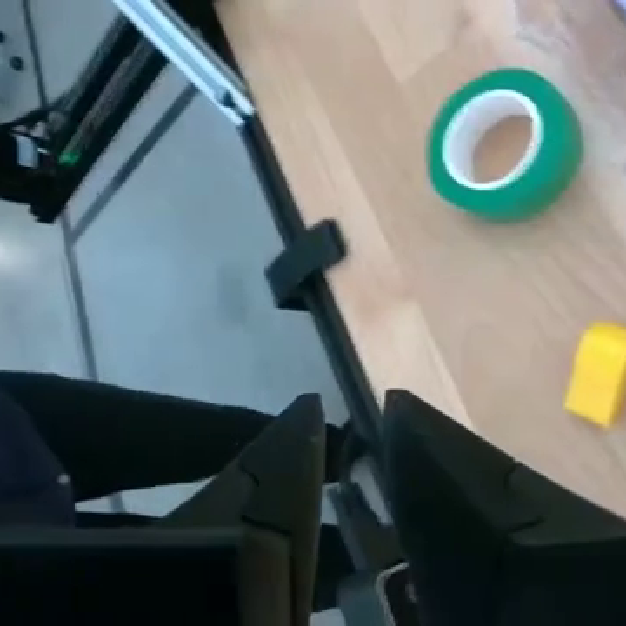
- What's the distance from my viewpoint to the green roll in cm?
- Approx. 23.8 centimetres.
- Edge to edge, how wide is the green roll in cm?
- Approx. 6.5 centimetres.
